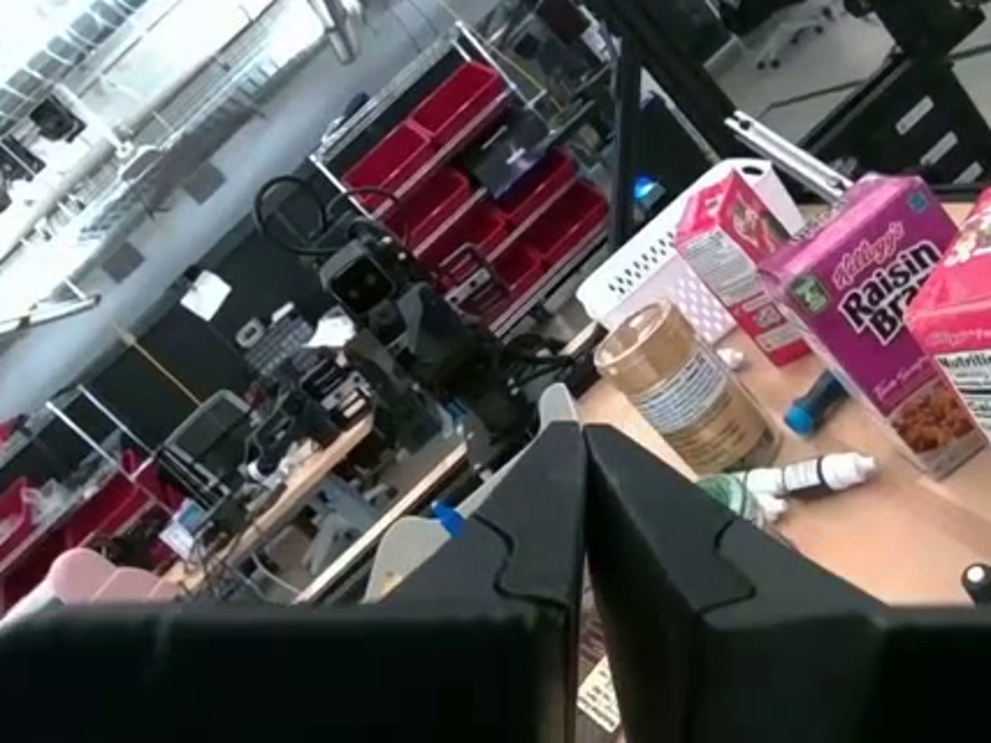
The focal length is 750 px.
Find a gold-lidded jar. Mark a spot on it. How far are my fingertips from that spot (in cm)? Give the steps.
Where the fingertips would meet: at (586, 463), depth ≈ 11.0 cm
Gold-lidded jar: at (662, 368), depth ≈ 42.3 cm
Forward = object depth - fingertip depth = 42.3 - 11.0 = 31.3 cm
Right of the fingertips ≈ 7.2 cm
Down from the fingertips ≈ 0.1 cm
Total distance = √(forward² + right² + down²) = √(31.3² + 7.2² + 0.1²) = 32.1 cm
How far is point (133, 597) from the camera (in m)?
0.458
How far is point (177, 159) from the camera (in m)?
4.253
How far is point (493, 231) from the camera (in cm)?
423.2
